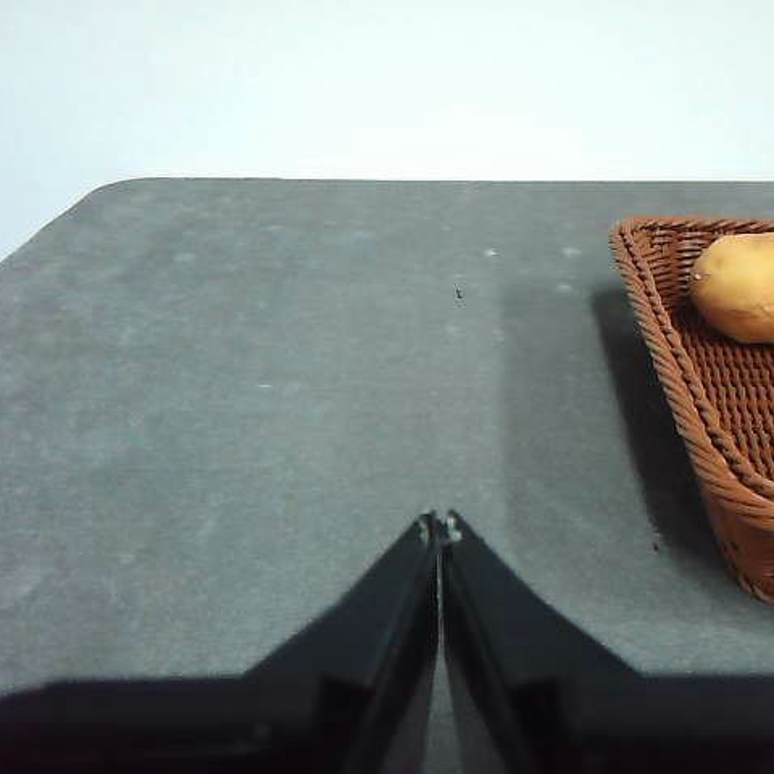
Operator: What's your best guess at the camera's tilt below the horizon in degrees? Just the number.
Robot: 32
